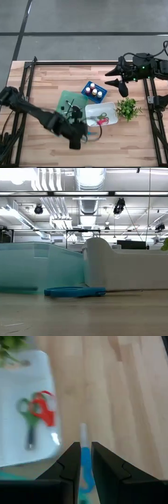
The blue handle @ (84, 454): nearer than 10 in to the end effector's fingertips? Yes.
